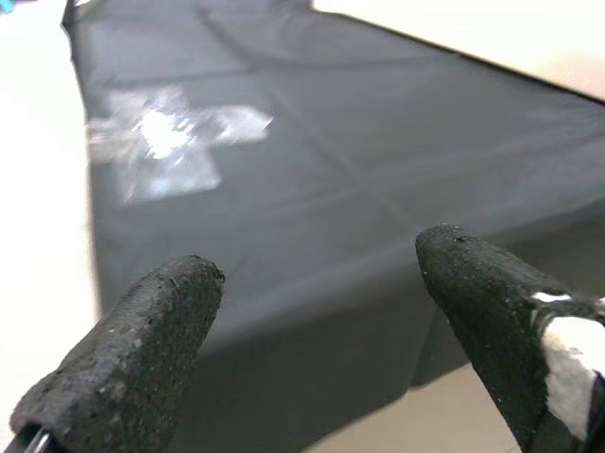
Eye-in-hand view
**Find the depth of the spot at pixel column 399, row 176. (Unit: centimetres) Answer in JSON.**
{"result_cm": 30.1}

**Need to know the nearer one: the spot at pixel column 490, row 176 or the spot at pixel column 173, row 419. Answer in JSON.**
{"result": "spot at pixel column 173, row 419"}

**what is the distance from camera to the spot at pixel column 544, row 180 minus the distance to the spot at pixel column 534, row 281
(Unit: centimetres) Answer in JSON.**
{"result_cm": 23.7}

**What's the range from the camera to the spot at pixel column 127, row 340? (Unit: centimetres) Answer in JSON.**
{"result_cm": 6.2}

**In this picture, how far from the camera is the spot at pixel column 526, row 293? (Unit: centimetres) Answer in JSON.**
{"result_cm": 6.3}

